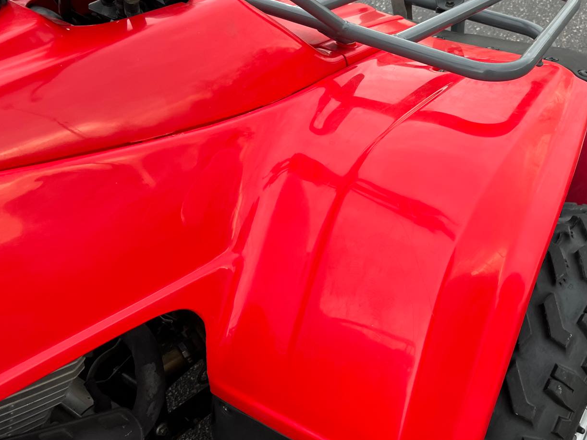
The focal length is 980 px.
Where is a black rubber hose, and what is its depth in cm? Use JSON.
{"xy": [146, 376], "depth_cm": 79.3}
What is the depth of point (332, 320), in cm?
73.4
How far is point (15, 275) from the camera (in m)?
0.643
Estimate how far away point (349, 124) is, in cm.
80.2
